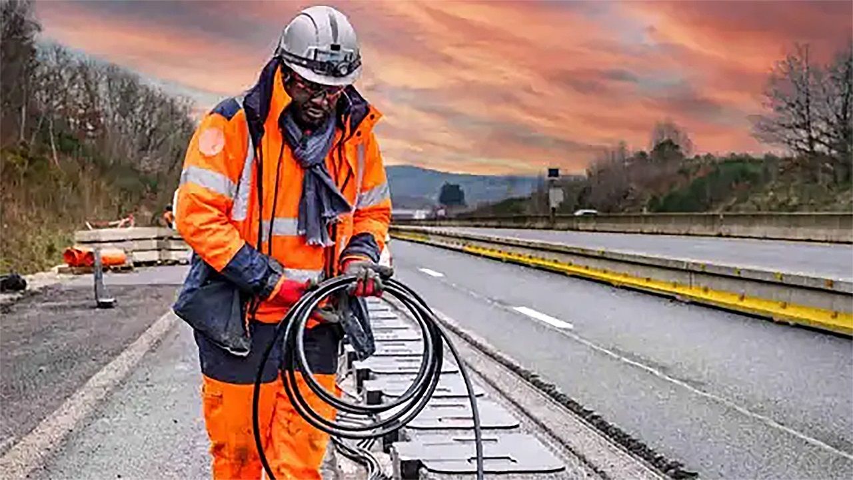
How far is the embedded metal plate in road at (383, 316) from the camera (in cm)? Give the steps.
Edges: (369, 315), (398, 315)
Real span: about 31.6 cm
Span in the image = 398 - 369 = 29 px
Focal length: about 1180 px
Depth = focal length * real span / span in the image = 1180 * 31.6 / 29 = 1285.8 cm
